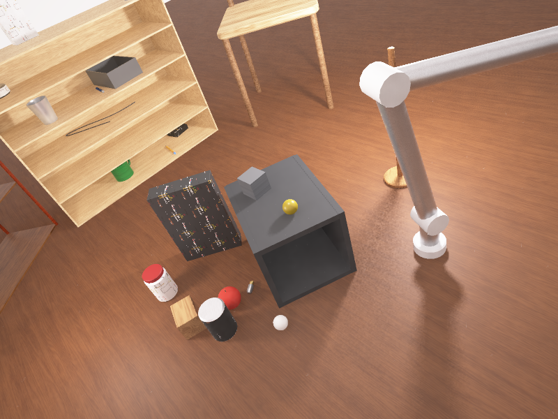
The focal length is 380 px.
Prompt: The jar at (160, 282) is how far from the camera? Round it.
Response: Roughly 115 cm from the viewpoint.

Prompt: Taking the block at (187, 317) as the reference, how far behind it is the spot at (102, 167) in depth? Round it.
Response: 65 cm behind.

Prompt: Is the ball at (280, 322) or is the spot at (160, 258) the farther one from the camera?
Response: The spot at (160, 258) is the farther one.

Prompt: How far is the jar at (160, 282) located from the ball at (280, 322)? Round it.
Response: It's about 40 cm.

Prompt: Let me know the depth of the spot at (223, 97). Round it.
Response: 226 cm, roughly.

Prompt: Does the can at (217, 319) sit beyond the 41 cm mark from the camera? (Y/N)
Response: Y

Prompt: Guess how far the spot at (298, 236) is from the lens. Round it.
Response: Depth: 95 cm.

